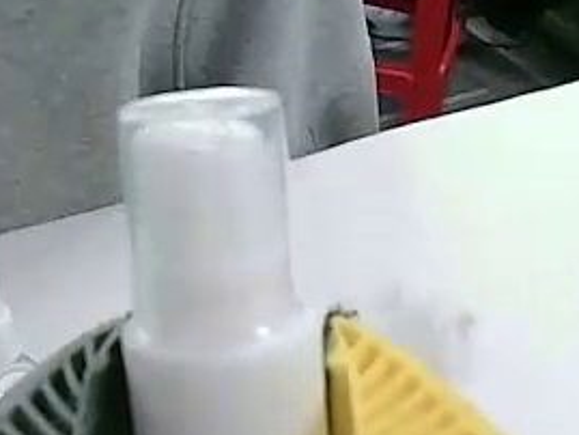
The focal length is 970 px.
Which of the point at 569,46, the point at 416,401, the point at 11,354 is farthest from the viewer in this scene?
the point at 569,46

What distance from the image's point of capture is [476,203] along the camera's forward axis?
23.53 inches

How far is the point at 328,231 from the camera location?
0.564m

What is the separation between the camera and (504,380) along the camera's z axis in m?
0.497

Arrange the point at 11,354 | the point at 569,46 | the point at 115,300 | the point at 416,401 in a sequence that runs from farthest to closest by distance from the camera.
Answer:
the point at 569,46, the point at 115,300, the point at 11,354, the point at 416,401

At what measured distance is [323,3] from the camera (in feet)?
1.886

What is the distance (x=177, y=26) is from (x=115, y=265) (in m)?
0.136

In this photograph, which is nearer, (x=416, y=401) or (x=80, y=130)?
(x=416, y=401)

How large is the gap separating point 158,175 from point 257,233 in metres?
0.013

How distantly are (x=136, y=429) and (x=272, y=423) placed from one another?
0.057ft

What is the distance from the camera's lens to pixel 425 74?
1.605 m

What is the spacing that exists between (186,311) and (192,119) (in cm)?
2.2

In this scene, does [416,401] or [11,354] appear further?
[11,354]

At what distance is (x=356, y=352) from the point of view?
120 millimetres

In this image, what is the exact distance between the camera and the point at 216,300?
0.112 m

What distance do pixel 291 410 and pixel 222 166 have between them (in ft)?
0.098

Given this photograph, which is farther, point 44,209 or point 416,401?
point 44,209

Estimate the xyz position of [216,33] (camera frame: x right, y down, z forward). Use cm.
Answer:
(-4.2, -10.6, 55.2)

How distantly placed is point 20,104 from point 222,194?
397mm

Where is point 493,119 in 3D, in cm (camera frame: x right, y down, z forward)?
(13.9, -6.7, 66.5)

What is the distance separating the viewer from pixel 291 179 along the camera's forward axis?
592 mm

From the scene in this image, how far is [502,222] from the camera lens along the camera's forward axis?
58.7 centimetres

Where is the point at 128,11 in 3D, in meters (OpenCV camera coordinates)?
(-0.082, -0.104, 0.484)
